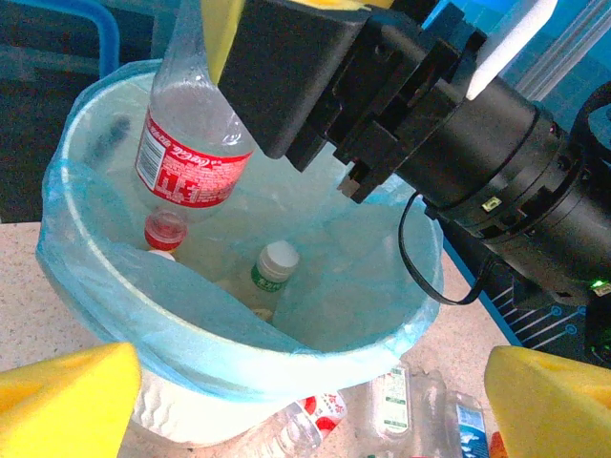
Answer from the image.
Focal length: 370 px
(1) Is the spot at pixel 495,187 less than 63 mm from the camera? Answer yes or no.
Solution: no
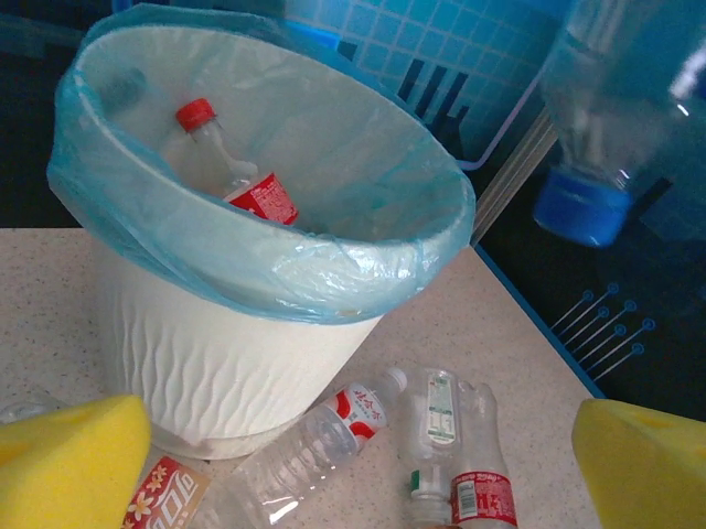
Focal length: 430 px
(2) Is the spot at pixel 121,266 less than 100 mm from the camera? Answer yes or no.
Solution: no
